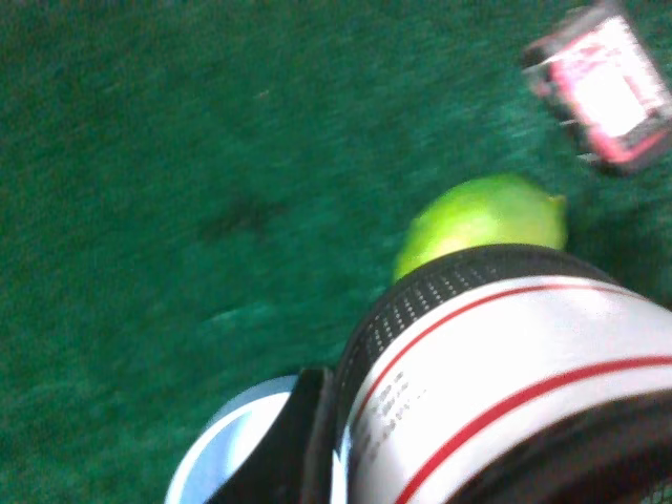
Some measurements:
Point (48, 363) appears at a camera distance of 325 millimetres.
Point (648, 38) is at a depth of 348 millimetres.
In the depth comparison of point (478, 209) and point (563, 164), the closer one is point (478, 209).
